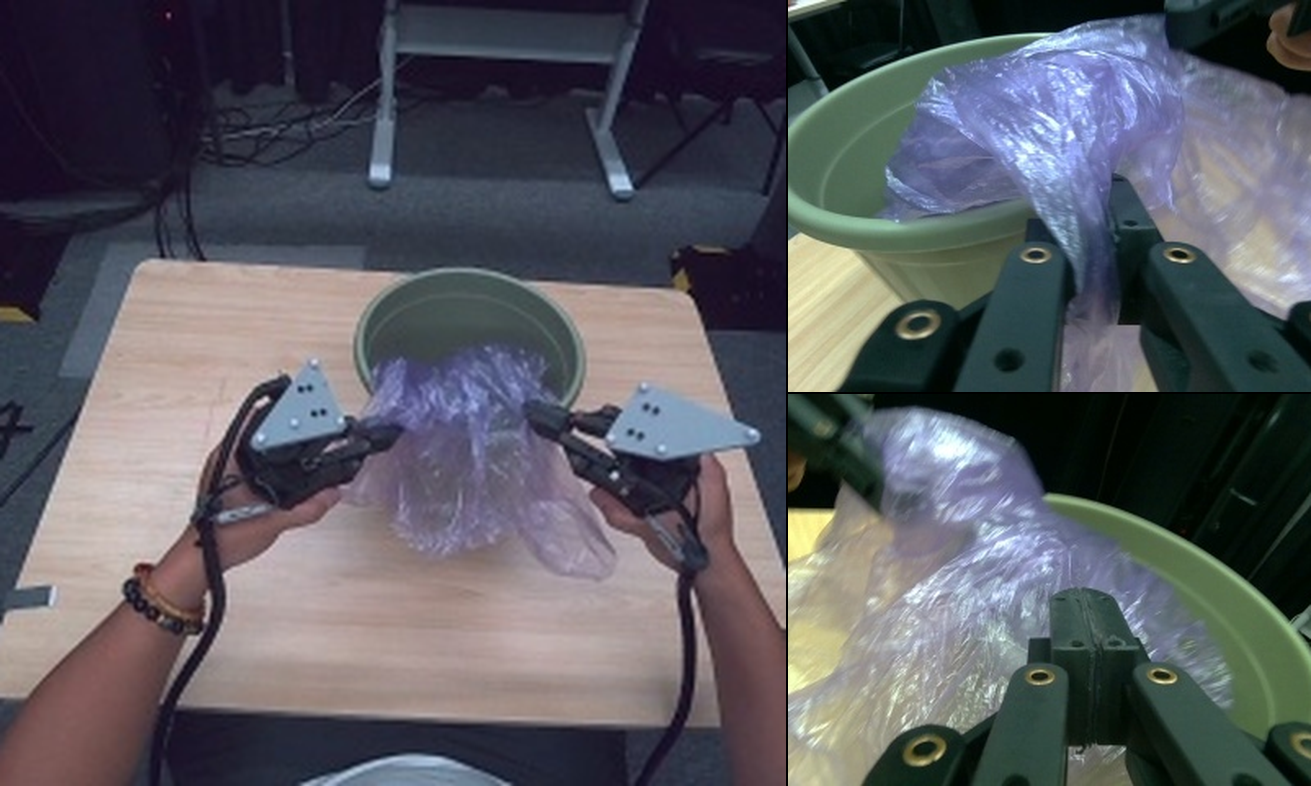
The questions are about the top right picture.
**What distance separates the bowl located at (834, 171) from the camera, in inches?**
8.8 in

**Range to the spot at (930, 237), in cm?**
10.6 cm

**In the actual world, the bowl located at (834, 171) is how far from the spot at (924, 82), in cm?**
10.3 cm

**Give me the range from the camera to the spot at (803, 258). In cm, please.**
41.1 cm

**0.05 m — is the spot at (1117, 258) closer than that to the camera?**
Nope

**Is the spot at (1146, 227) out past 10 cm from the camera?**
Nope

